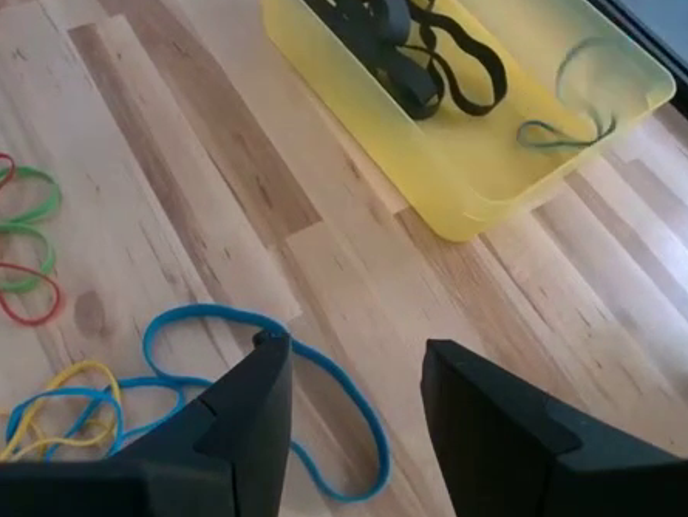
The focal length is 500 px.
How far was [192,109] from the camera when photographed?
349mm

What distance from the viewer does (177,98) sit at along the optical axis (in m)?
0.35

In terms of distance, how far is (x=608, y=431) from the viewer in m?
0.07

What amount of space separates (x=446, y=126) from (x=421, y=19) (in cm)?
9.1

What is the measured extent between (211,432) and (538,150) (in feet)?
1.23

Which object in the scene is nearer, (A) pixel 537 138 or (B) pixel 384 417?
(B) pixel 384 417

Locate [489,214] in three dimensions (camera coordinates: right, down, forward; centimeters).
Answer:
(8.2, -2.5, 29.1)

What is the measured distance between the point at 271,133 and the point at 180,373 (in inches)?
6.91

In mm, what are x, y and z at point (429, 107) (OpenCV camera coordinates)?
(62, -110, 373)

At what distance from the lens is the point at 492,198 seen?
0.36 metres

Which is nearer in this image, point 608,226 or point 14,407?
point 14,407

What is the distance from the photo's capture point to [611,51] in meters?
0.38

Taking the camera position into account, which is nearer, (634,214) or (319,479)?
(319,479)

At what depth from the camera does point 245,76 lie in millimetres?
371

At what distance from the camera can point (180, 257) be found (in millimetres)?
301

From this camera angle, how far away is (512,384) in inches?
3.18
